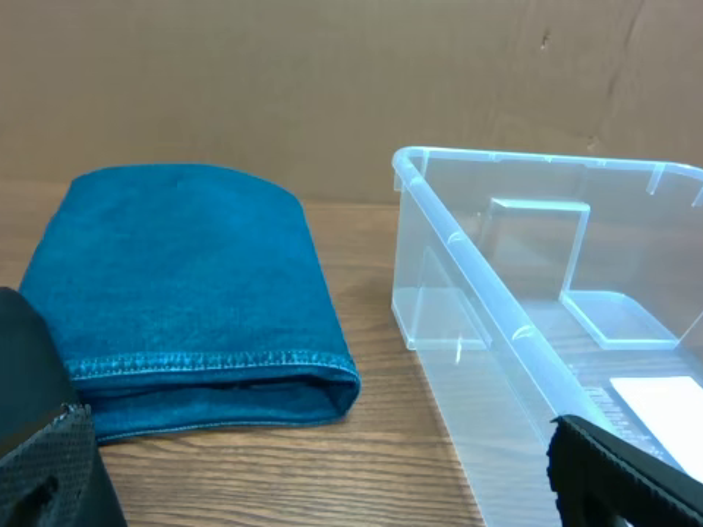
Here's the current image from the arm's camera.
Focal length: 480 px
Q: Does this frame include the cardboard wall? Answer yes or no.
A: Yes.
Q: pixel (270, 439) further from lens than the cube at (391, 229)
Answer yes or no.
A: I can't answer that: there isn't a cube in the photo.
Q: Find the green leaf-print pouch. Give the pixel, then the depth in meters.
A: This image doesn't seem to have a green leaf-print pouch in it.
